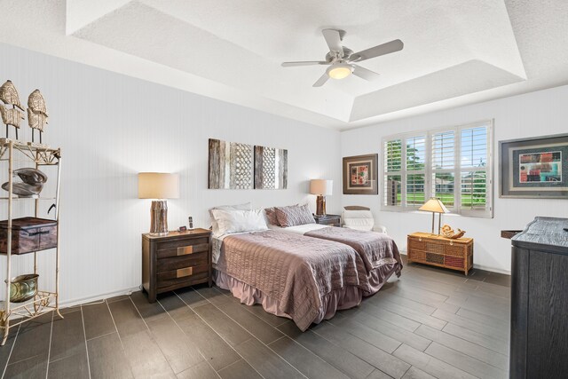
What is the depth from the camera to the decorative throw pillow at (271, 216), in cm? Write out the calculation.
Edge pixels: (269, 207), (274, 225)
Physical size across the view: about 31.9 cm
Apparent size = sqrt((274 - 269)^2 + (225 - 207)^2) = 19 px
Focal length: about 250 px
Depth = focal length * physical size / apparent size = 250 * 31.9 / 19 = 419.7 cm
